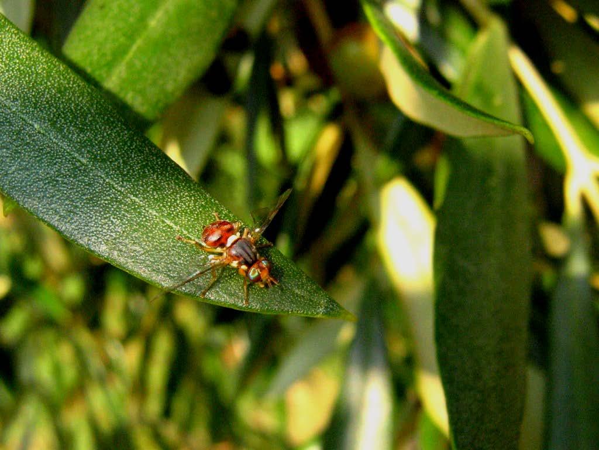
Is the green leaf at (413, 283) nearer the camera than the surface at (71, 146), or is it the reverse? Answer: The surface at (71, 146).
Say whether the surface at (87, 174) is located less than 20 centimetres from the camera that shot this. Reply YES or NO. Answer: YES
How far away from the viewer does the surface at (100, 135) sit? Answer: It's 7 centimetres away.
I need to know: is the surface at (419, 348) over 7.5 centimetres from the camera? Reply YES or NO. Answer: YES
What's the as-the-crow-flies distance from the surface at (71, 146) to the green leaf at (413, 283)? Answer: 4 centimetres or so.
